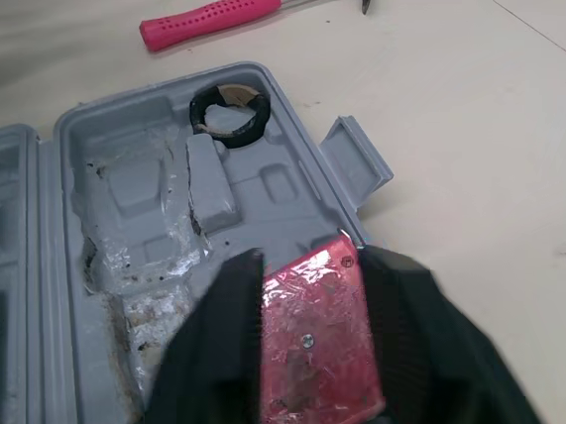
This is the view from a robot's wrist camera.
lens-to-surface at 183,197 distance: 204 millimetres
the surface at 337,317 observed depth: 136 millimetres
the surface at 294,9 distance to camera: 330 millimetres
